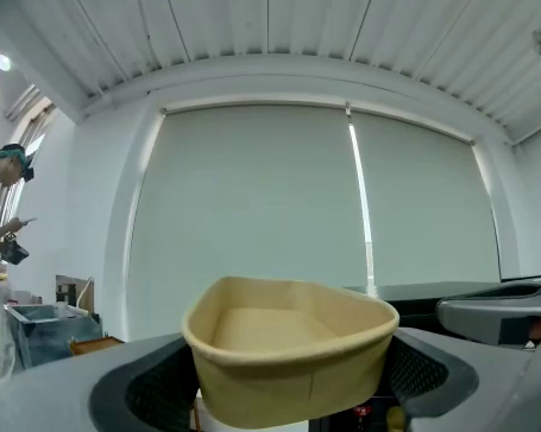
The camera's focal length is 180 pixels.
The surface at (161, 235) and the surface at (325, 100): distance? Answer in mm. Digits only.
1721
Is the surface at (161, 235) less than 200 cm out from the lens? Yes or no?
yes
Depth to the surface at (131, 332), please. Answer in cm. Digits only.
97.9
